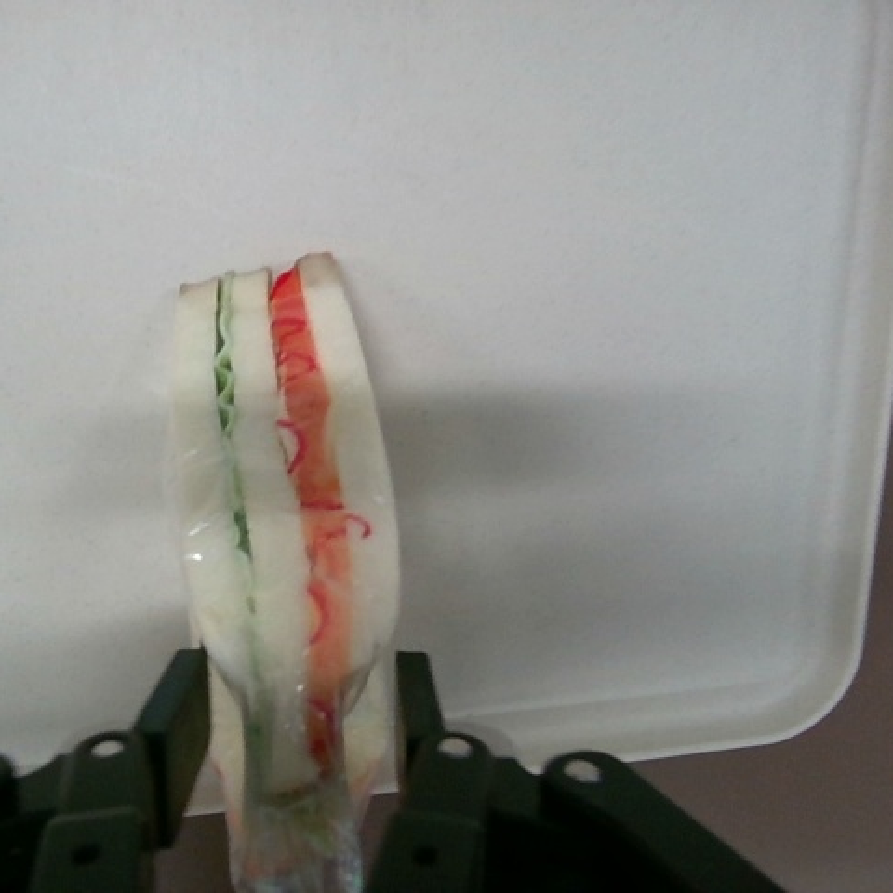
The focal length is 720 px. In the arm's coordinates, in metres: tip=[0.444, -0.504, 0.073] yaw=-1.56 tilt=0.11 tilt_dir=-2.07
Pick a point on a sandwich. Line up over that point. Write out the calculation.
Sandwich: pixel (283, 540)
Going straight down, the gripper lands at: (305, 687)
Gap right in the image: about -0.003 m
Gap up in the image: about 0.037 m
Image right, in the arm's axes = (cos(yaw), sin(yaw)) = (cos(-1.56), sin(-1.56)) = (0.011, -1.000)
Image up, in the arm's axes = (-sin(yaw), cos(yaw)) = (1.000, 0.011)
Move = gap right * image right + gap up * image up = -0.003 * (0.011, -1.000) + 0.037 * (1.000, 0.011) = (0.037, 0.003) m
Target = tip + move = (0.444, -0.504) + (0.037, 0.003) = (0.481, -0.501) m
Length of the move = sqrt(0.037^2 + 0.003^2) = 0.037 m
Lined up before the move (within 0.02 m)? 0.037 >= 0.02, so no
